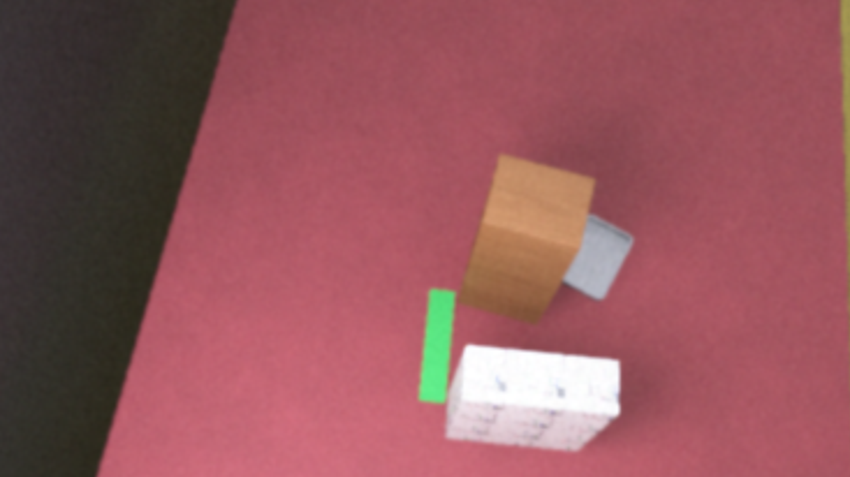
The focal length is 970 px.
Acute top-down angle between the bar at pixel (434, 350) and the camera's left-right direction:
84°
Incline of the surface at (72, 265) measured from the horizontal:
90°
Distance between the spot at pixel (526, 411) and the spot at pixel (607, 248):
12.7 inches
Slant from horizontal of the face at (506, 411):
89°
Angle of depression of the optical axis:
67°
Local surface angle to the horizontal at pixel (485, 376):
0°
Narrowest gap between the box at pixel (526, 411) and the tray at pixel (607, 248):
5.2 inches
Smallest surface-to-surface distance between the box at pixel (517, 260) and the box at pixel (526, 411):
3.7 inches
